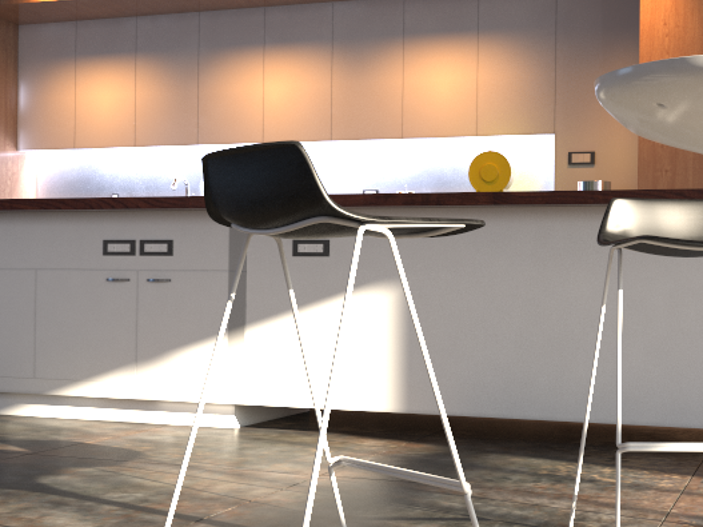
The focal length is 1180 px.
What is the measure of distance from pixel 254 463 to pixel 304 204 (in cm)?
227

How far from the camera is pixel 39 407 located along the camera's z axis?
5306 mm

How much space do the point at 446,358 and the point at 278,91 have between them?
3.66 m

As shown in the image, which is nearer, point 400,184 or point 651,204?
point 651,204

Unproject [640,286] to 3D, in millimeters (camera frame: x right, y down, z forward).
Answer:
(1059, 83, 4292)

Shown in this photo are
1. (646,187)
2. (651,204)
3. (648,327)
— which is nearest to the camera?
(651,204)

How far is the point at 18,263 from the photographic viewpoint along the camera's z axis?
5.29 m

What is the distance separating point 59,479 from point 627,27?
15.3 feet

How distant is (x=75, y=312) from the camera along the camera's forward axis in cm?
518

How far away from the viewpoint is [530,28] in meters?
7.18

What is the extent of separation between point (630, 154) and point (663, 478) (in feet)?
11.5

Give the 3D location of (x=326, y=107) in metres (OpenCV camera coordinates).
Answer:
(-0.16, -1.01, 7.66)

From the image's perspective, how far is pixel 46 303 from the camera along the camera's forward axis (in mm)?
5234

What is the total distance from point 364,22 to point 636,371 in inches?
155

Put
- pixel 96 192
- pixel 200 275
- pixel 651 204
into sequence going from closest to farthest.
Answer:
pixel 651 204
pixel 200 275
pixel 96 192

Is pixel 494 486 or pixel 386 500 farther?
pixel 494 486

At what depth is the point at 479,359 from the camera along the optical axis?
178 inches

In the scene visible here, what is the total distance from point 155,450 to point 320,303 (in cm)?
92

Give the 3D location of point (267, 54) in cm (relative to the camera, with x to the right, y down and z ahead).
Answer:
(-55, -138, 782)

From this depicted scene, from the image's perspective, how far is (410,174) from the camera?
7.69 metres

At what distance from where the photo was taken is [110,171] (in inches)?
335

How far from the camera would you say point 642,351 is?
4.28 metres

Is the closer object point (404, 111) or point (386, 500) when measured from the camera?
point (386, 500)
